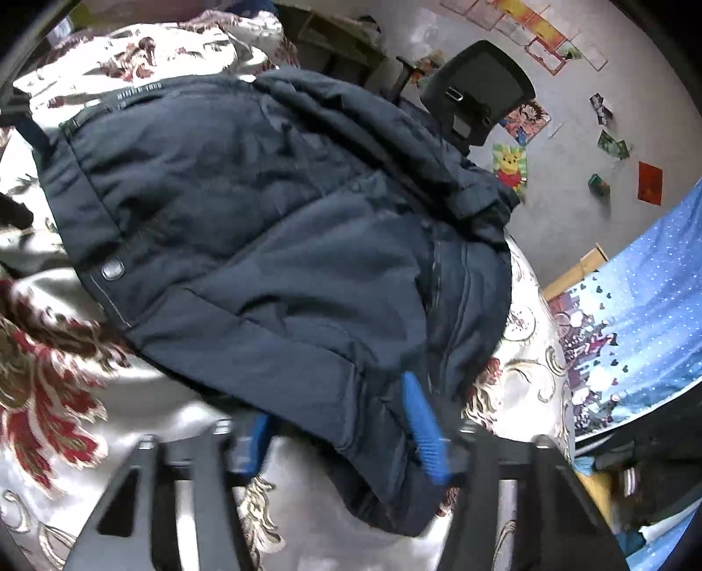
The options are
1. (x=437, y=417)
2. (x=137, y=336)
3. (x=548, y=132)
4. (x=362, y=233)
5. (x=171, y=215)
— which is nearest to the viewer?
(x=437, y=417)

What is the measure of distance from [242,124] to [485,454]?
11.13 inches

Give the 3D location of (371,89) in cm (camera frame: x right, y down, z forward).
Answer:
(18.8, -161.8, 154.8)

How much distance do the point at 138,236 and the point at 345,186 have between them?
0.672ft

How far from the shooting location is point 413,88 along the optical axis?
143.5cm

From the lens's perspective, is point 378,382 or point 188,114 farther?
point 188,114

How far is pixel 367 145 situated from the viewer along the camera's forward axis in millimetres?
295

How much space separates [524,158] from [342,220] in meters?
2.034

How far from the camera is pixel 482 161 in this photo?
1588 millimetres

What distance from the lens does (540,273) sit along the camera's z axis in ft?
6.085

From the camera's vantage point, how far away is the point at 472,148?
1563mm

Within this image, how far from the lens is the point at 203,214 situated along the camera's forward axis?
15.0cm

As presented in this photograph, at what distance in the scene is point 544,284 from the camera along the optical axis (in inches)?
74.00

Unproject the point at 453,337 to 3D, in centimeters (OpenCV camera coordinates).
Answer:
(8.0, 2.5, 19.2)

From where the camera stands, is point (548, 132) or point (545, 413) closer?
point (545, 413)

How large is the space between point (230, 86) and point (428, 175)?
0.294m

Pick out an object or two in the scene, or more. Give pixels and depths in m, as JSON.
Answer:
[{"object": "black office chair", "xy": [481, 95], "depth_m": 0.799}]

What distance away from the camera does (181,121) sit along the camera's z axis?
0.150 meters
